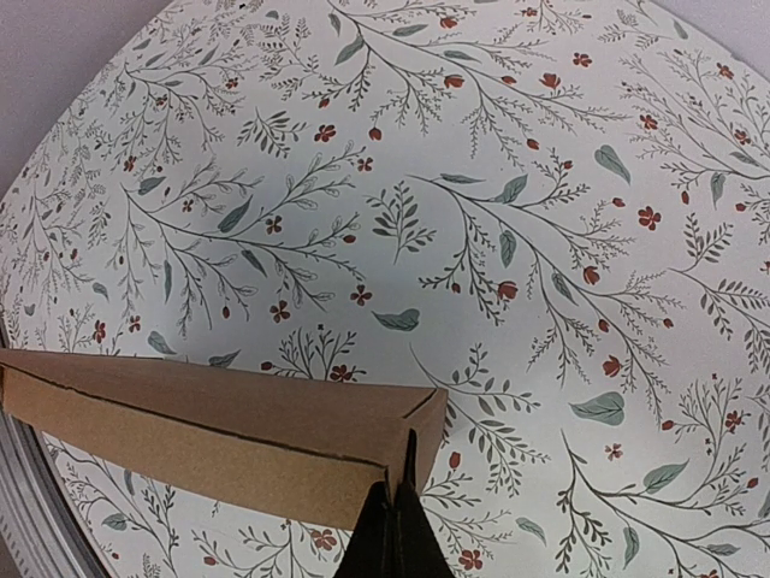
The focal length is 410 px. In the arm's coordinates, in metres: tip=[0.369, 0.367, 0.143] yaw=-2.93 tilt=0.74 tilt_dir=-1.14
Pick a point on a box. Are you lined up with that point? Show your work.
Box: pixel (282, 446)
Where the gripper would land, going straight down: (436, 447)
Offset right in the image ≈ -0.026 m
Offset up in the image ≈ 0.014 m
Image right, in the arm's axes = (cos(yaw), sin(yaw)) = (cos(-2.93), sin(-2.93)) = (-0.978, -0.210)
Image up, in the arm's axes = (-sin(yaw), cos(yaw)) = (0.210, -0.978)
Move = offset right × image right + offset up × image up = -0.026 × (-0.978, -0.210) + 0.014 × (0.210, -0.978) = (0.028, -0.008) m
New position = tip + move = (0.369, 0.367) + (0.028, -0.008) = (0.397, 0.359) m
Distance to move = √(0.028² + (-0.008)²) = 0.029 m
Lined up (within 0.02 m)? 0.029 ≥ 0.02, so no
